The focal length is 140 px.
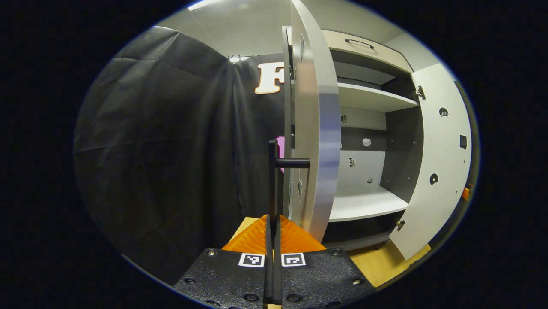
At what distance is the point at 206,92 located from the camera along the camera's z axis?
25.01 inches

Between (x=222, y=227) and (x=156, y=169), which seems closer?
(x=156, y=169)

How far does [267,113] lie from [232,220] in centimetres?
94.8

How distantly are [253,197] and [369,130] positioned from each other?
945mm

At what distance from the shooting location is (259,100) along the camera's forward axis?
0.90 meters

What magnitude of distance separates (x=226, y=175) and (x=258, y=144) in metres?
0.33

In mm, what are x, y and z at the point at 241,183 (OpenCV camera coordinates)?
(-250, 236, 1020)

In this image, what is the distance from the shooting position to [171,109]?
1.395ft

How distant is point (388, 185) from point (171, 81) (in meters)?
1.15

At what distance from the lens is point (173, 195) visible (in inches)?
17.66

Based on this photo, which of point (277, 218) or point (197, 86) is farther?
point (197, 86)

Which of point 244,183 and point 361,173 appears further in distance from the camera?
point 244,183

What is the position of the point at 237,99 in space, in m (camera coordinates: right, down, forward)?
(-0.270, -0.481, 0.919)

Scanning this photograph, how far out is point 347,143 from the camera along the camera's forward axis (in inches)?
22.52

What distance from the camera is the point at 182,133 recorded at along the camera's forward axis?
0.51 meters

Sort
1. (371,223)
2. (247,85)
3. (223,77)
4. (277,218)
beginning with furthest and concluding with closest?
1. (247,85)
2. (223,77)
3. (371,223)
4. (277,218)

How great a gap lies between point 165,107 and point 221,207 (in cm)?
75.3

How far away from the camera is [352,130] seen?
1.825ft

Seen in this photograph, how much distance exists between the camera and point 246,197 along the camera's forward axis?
40.75 inches

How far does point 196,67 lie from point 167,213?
0.82 metres

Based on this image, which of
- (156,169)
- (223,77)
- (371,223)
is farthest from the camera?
(223,77)

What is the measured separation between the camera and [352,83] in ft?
1.69

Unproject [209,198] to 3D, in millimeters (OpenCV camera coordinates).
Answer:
(-382, 281, 715)
